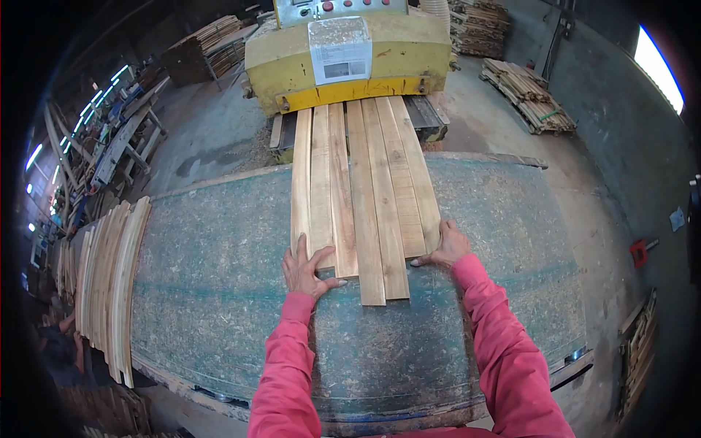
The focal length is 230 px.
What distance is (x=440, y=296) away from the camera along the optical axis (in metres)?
0.492

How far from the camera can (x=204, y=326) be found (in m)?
0.464

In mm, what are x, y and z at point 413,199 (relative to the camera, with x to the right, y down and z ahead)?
(130, -83, 571)

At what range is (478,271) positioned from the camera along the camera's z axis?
0.402m

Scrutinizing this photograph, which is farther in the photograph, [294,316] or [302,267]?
[302,267]

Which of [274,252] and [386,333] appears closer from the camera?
[386,333]

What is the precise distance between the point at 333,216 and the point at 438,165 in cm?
36.1

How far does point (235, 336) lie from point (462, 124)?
235.4 centimetres

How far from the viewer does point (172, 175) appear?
1.966m

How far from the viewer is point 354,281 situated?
51.5 cm

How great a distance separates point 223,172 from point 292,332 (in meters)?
1.949

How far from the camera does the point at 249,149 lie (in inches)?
72.94

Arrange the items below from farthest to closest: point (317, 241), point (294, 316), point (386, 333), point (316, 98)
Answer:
point (316, 98)
point (317, 241)
point (386, 333)
point (294, 316)

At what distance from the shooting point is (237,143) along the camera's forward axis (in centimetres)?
195.4

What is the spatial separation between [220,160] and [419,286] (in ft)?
7.480

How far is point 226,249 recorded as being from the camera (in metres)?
0.557

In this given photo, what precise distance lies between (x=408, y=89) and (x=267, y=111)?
564mm

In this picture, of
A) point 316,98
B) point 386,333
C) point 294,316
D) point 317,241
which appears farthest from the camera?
point 316,98

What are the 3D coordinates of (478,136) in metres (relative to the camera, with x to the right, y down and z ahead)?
(1.112, -0.916, 1.812)

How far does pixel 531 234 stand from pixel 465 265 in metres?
0.342

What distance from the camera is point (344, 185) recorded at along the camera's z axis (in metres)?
0.599

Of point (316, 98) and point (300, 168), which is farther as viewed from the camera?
point (316, 98)

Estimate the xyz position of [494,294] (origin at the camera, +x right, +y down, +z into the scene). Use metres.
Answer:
(0.243, 0.116, 0.354)
